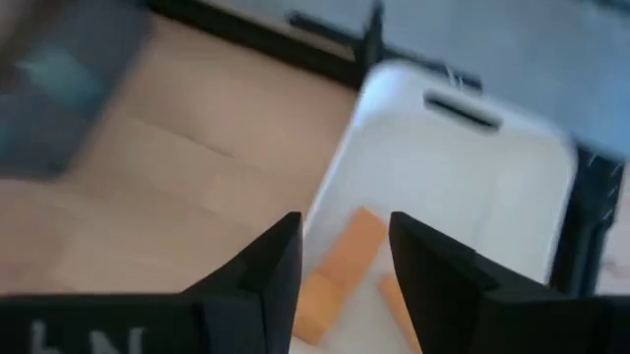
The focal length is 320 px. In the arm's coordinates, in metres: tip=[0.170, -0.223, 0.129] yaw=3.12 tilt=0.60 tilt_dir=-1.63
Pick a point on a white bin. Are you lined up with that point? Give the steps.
White bin: pixel (463, 187)
Spot straight below the gripper: (320, 244)
Gap right in the image ≈ 0.119 m
Gap up in the image ≈ 0.048 m
Image right, in the arm's axes = (cos(yaw), sin(yaw)) = (cos(3.12), sin(3.12)) = (-1.000, 0.022)
Image up, in the arm's axes = (-sin(yaw), cos(yaw)) = (-0.022, -1.000)
Move = gap right × image right + gap up × image up = 0.119 × (-1.000, 0.022) + 0.048 × (-0.022, -1.000) = (-0.120, -0.045) m
Target = tip + move = (0.170, -0.223) + (-0.120, -0.045) = (0.050, -0.268) m
Distance to move = √((-0.120)² + (-0.045)²) = 0.128 m
Lined up (within 0.02 m)? 0.128 ≥ 0.02, so no
